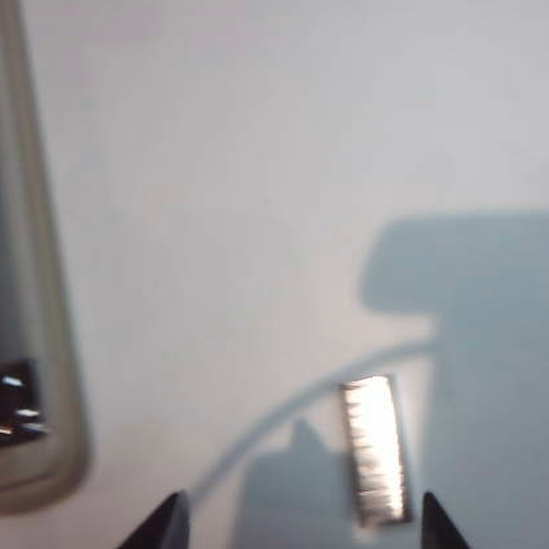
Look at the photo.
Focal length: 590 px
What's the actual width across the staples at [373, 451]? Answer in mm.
Looks like 14 mm.
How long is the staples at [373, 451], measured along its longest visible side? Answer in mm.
around 35 mm
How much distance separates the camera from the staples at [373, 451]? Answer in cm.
Around 14.4 cm.
